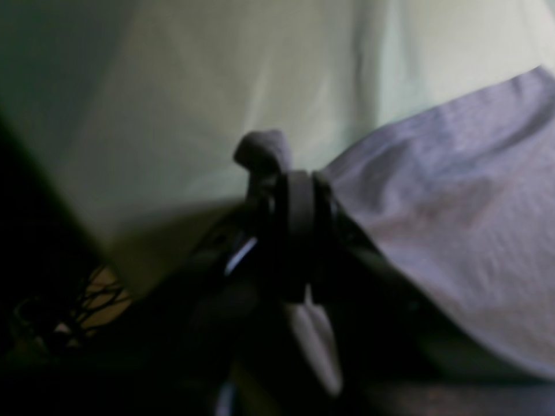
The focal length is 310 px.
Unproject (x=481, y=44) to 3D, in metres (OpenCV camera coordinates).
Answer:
(0.234, -0.187, 0.350)

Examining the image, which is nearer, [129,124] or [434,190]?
[129,124]

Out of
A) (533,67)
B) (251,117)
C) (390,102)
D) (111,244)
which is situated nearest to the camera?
(111,244)

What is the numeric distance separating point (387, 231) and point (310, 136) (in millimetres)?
83

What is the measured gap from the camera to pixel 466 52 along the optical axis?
0.331 metres

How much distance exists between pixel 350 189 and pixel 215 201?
8.6 centimetres

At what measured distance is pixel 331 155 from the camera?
21.6cm

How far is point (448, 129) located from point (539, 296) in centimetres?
16.3

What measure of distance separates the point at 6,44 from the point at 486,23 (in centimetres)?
46.1

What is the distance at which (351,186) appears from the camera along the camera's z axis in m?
0.204

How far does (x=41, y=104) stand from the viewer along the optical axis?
0.514 feet

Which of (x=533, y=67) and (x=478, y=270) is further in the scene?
(x=533, y=67)

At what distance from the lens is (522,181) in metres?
0.286

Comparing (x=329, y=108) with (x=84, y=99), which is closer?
(x=84, y=99)

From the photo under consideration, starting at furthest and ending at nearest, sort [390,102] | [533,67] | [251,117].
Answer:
[533,67] → [390,102] → [251,117]

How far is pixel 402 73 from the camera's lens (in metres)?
0.277

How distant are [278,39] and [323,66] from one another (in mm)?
39

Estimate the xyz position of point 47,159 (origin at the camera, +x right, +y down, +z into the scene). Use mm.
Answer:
(-109, -23, 151)

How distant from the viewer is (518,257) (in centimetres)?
25.7

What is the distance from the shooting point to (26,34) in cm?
16.2

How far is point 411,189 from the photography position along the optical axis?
218mm

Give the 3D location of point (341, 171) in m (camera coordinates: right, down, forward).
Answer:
(0.043, -0.024, 0.209)
